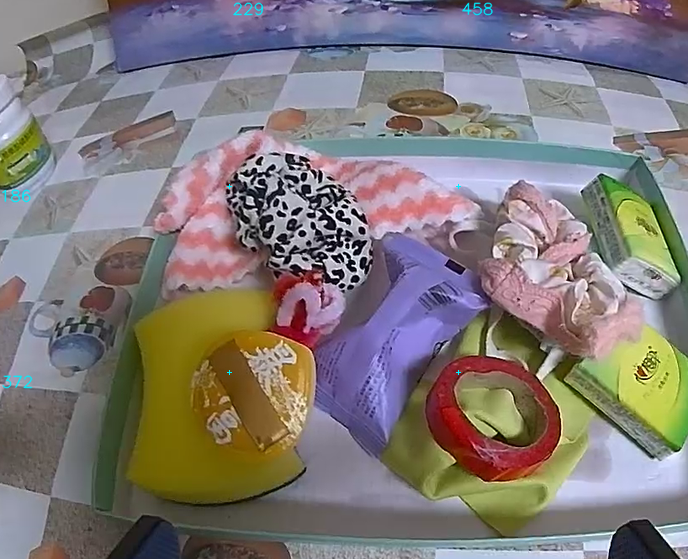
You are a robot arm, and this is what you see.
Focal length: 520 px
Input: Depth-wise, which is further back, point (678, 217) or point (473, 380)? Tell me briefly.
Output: The farther one is point (678, 217).
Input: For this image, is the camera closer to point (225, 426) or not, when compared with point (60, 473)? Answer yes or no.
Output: yes
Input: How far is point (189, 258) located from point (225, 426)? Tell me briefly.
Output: Straight line: 0.116 meters.
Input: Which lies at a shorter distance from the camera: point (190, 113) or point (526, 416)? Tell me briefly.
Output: That's point (526, 416).
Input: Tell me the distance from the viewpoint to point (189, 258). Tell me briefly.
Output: About 0.274 meters.
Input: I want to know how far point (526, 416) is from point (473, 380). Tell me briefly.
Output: Just about 0.030 meters.
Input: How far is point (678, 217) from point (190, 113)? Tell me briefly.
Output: About 0.387 meters, straight-line.
